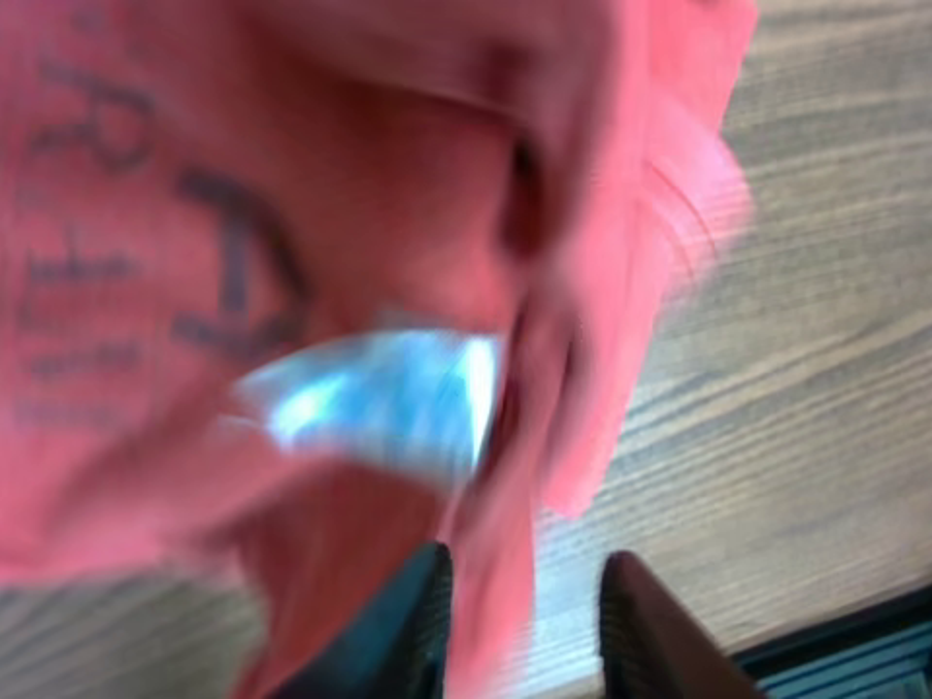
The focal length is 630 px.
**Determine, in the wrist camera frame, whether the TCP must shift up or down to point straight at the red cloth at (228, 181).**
up

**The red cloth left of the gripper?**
Yes.

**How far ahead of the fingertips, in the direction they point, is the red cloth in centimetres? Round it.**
10

